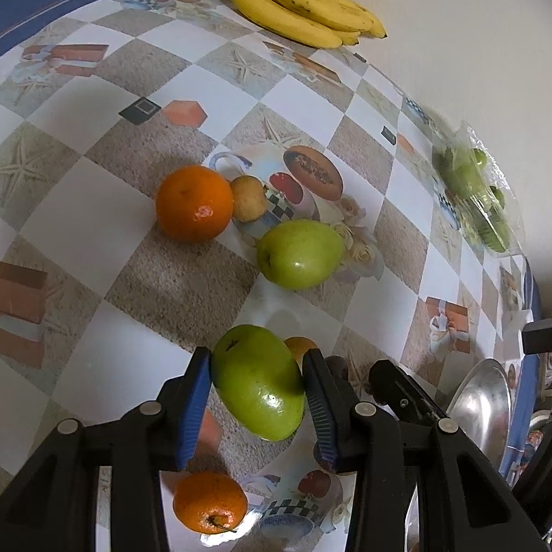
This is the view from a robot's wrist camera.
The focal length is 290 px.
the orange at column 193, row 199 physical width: 4 cm
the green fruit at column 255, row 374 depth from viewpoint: 10 cm
